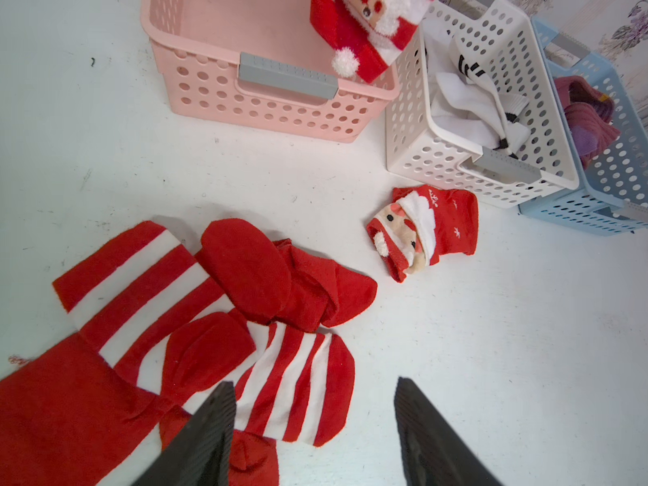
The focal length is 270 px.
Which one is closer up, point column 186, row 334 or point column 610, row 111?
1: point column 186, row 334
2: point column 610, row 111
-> 1
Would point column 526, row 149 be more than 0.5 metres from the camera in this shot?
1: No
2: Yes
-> 1
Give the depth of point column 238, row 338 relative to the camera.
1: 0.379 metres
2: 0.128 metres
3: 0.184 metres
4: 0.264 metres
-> 3
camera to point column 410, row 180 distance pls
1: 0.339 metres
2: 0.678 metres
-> 1
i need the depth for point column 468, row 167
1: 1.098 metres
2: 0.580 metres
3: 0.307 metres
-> 3
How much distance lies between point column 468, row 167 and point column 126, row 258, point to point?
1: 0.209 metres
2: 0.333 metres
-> 2
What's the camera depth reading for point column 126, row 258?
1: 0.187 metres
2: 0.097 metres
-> 1
